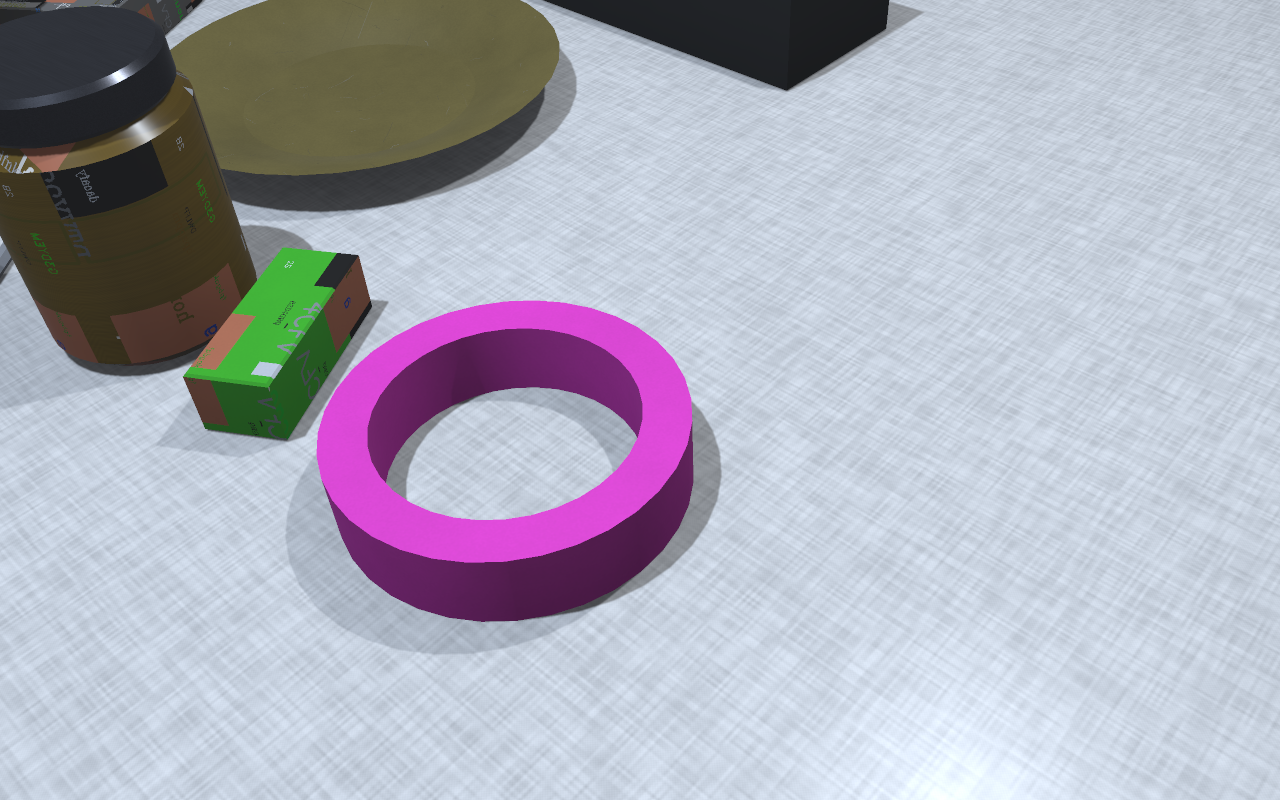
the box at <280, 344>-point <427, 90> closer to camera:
the box at <280, 344>
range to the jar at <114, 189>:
328 millimetres
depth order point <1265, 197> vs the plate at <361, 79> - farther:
the plate at <361, 79>
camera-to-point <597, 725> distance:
269 millimetres
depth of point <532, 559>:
277 millimetres
